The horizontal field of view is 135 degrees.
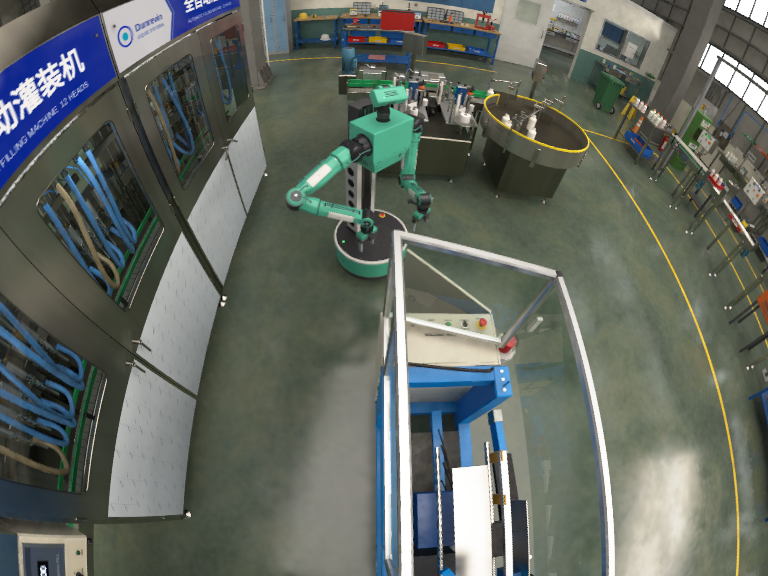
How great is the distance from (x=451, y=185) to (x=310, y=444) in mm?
2810

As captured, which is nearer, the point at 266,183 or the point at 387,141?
the point at 387,141

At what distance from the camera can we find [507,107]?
314.9 centimetres

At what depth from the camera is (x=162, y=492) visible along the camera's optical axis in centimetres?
125.2

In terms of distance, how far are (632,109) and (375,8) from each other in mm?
6524

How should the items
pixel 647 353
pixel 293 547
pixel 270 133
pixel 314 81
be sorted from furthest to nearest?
pixel 314 81
pixel 270 133
pixel 647 353
pixel 293 547

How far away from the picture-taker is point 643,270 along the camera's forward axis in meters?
2.891

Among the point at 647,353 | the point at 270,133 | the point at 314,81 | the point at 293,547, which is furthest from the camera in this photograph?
the point at 314,81

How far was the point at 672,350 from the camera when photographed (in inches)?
92.16

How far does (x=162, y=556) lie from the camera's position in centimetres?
127.9

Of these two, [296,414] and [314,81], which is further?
[314,81]

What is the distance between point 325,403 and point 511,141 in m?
2.651

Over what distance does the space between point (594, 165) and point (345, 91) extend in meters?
3.730

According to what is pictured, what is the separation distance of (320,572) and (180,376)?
1.459 meters

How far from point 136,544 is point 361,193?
9.828ft

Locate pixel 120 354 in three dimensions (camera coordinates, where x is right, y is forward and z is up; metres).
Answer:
(-1.185, 1.116, -0.299)

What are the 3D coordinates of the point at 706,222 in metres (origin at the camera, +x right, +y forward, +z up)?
(5.771, 3.730, 1.172)

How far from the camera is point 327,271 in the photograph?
2.614 metres

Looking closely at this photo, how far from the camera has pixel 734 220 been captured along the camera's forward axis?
2381mm

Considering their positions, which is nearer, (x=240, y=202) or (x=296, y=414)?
(x=296, y=414)

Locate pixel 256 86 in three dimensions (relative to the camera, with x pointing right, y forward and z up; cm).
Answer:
(-225.0, 471.1, 355.6)

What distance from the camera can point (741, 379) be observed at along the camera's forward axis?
2.121 meters

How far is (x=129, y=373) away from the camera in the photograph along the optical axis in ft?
3.837
